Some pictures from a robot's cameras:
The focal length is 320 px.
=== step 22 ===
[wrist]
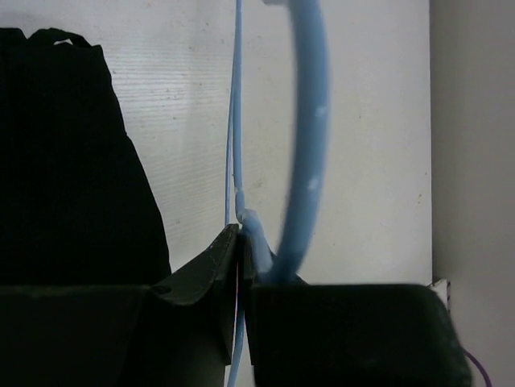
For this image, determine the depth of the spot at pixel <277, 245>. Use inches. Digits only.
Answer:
13.9
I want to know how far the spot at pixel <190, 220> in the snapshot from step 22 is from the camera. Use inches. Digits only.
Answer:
11.5
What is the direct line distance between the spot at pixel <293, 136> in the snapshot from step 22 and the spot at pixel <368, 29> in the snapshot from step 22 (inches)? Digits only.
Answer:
7.2
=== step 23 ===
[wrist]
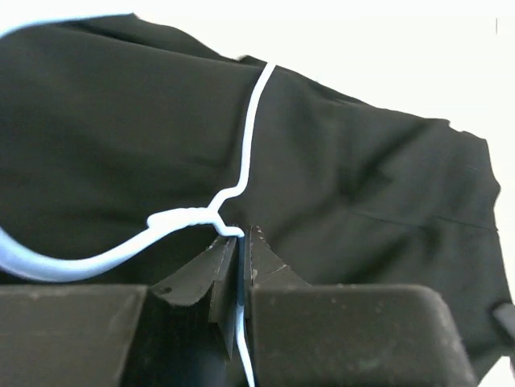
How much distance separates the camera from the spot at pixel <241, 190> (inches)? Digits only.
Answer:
7.7
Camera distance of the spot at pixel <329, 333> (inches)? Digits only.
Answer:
1.2
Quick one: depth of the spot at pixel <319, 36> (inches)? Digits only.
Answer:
9.4
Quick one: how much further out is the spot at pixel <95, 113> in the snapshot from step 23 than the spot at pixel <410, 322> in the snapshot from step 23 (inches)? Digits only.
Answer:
5.1
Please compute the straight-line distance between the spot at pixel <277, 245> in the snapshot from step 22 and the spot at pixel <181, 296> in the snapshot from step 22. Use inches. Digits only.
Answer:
11.3
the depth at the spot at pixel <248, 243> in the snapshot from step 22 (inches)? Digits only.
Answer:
4.6
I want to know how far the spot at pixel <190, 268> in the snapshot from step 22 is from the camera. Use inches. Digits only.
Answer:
3.6
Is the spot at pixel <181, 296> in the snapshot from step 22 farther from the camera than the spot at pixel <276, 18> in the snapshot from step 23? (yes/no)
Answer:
No.
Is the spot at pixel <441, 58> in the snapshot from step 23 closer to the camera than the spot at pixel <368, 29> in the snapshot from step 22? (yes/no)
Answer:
Yes.
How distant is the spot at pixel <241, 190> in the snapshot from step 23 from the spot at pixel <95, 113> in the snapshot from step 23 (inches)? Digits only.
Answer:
3.5
